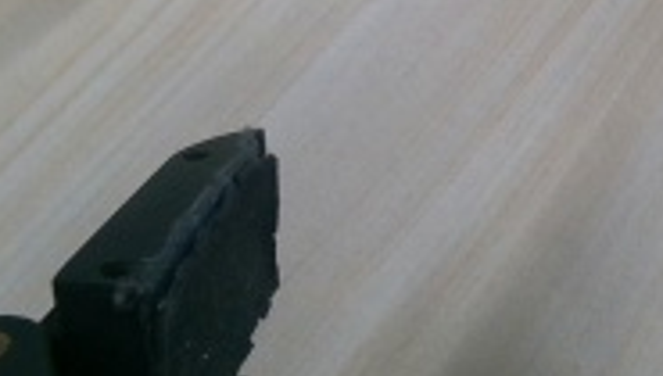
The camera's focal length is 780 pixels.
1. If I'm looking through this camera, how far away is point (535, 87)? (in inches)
6.5 in.
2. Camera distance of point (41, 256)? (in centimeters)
Approximately 15.3 cm.
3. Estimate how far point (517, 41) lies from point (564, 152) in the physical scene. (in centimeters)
Around 2.9 cm, point to point.
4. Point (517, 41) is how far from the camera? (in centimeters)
Its depth is about 16.9 cm.
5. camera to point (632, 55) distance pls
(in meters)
The depth is 0.167 m.
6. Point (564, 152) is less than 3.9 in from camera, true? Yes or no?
No.
